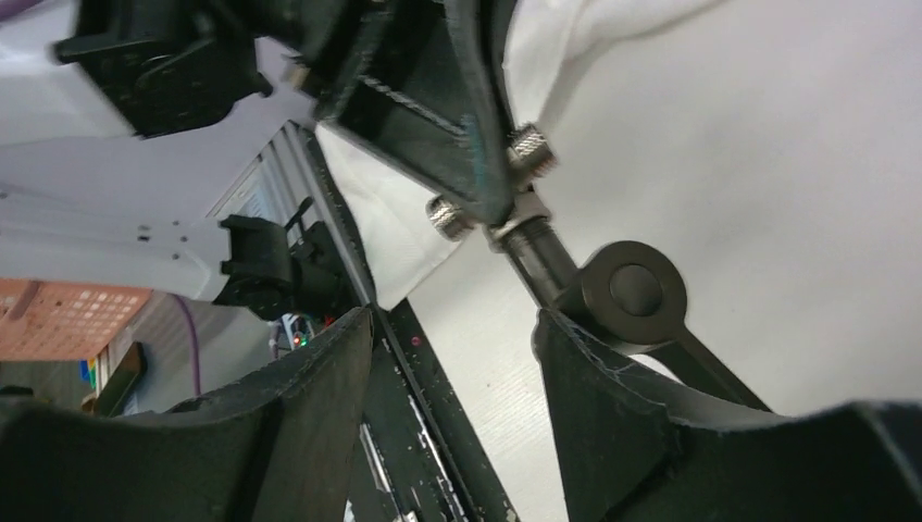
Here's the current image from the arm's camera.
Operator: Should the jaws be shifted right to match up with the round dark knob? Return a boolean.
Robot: True
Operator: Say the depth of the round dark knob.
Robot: It's 13.2 centimetres away.
